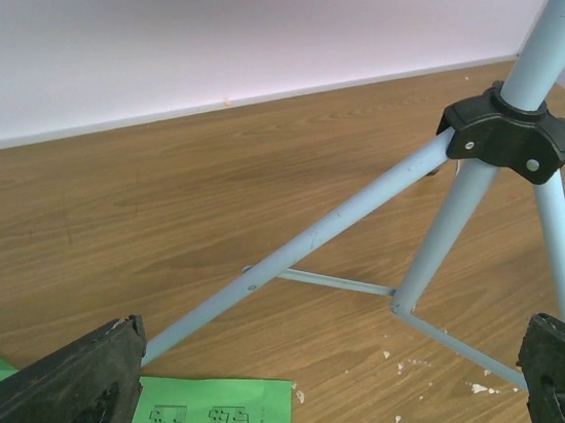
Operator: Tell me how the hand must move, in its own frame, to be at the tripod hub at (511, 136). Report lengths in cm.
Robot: right by 8.5 centimetres, up by 1.7 centimetres, forward by 11.1 centimetres
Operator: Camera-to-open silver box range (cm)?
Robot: can't see any open silver box
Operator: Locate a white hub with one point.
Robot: no white hub visible
